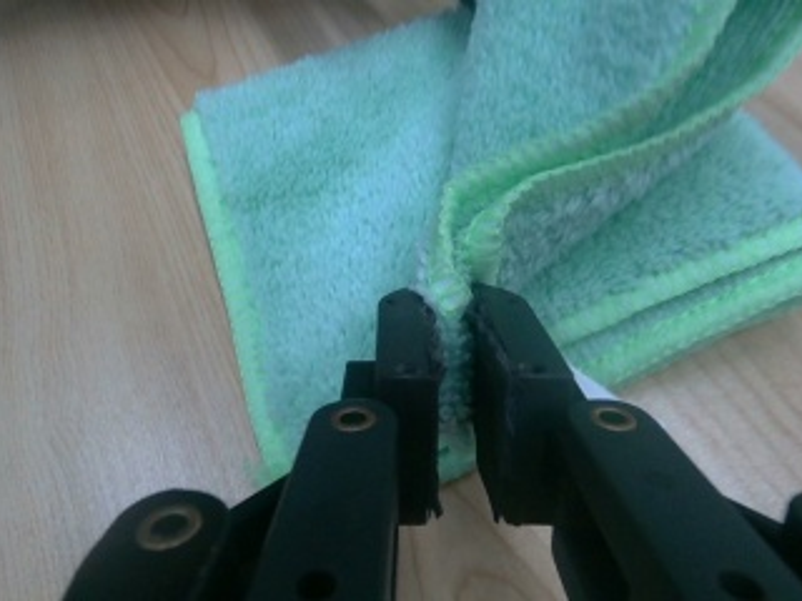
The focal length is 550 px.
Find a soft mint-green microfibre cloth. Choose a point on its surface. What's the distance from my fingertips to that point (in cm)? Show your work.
Where the fingertips would meet: at (443, 331), depth ≈ 11.2 cm
Soft mint-green microfibre cloth: at (517, 148), depth ≈ 9.8 cm
Forward = object depth - fingertip depth = 9.8 - 11.2 = -1.4 cm
Right of the fingertips ≈ 1.2 cm
Down from the fingertips ≈ -3.4 cm
Straight-line distance = √(forward² + right² + down²) = √((-1.4)² + 1.2² + (-3.4)²) = 3.9 cm
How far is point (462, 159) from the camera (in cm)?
11.1
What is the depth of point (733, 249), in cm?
9.5
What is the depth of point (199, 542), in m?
0.05
